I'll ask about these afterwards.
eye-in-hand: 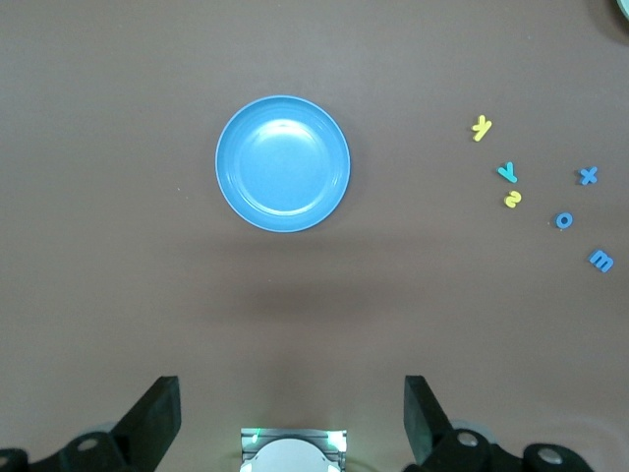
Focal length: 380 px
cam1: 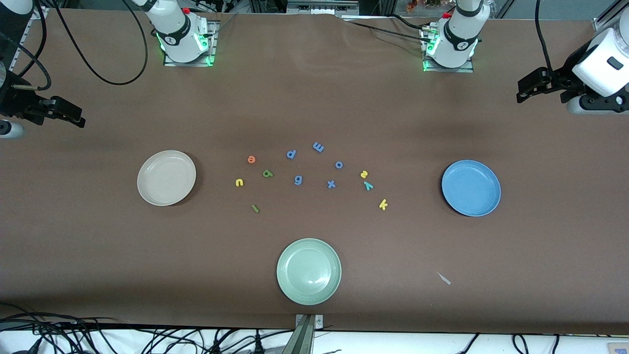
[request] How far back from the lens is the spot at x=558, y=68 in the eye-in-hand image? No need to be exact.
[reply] approx. 21 inches
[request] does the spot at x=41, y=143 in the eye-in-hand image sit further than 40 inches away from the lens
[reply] nope
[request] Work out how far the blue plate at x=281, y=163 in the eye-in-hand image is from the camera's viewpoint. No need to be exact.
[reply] approx. 23 inches
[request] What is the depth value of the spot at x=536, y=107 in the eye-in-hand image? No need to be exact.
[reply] approx. 22 inches
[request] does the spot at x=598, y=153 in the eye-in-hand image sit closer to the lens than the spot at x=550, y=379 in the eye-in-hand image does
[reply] yep
